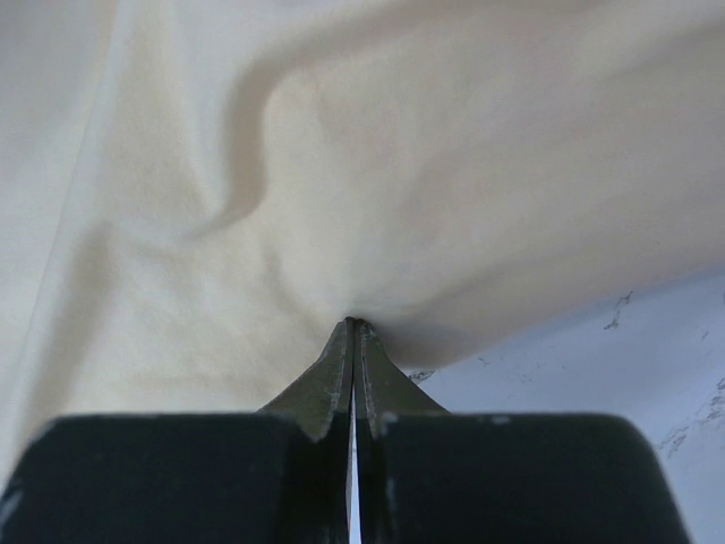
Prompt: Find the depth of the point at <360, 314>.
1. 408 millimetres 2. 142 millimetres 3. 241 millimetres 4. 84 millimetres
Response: 2.

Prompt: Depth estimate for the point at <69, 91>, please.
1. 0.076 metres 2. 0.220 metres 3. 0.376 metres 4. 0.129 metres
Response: 4.

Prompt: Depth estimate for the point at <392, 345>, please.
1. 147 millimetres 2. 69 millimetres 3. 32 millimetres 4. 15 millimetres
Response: 1.

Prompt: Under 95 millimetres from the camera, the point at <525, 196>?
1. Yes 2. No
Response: 2.

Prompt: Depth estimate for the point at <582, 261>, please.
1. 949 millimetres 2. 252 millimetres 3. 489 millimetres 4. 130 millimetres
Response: 4.

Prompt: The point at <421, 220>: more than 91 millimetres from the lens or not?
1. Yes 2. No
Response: 1.

